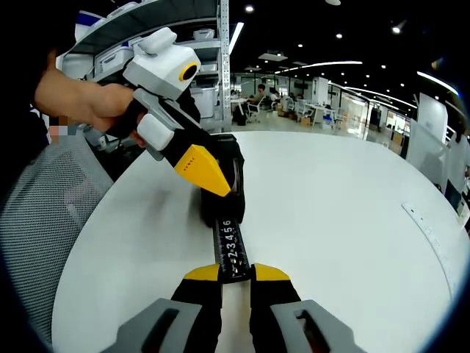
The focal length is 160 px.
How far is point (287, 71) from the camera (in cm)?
457.2
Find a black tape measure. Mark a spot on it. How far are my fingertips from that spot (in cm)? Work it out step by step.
Where the fingertips would meet: pixel (241, 258), depth ≈ 12.5 cm
Black tape measure: pixel (230, 253), depth ≈ 12.0 cm
Ahead = object depth − fingertip depth = 12.0 − 12.5 = -0.5 cm
Right of the fingertips ≈ -0.9 cm
Down from the fingertips ≈ -0.8 cm
Straight-line distance = √(ahead² + right² + down²) = √((-0.5)² + (-0.9)² + (-0.8)²) = 1.3 cm
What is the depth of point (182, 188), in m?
0.238
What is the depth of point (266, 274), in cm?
8.6
